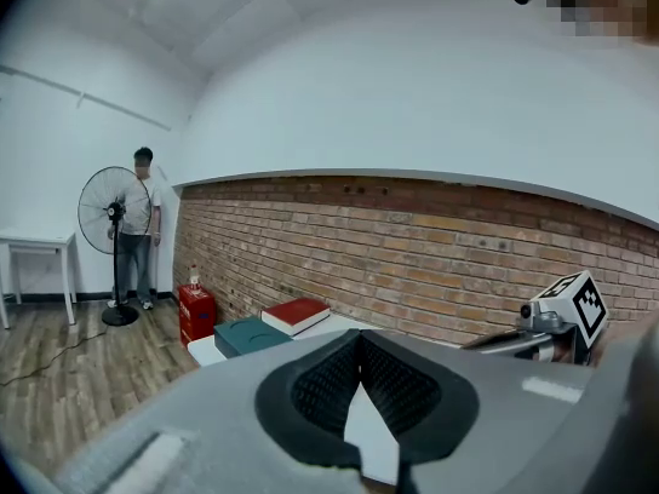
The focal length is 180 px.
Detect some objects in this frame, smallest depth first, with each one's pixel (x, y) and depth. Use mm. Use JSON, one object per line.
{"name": "teal book", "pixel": [233, 339], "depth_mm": 400}
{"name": "red book", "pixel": [292, 317], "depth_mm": 649}

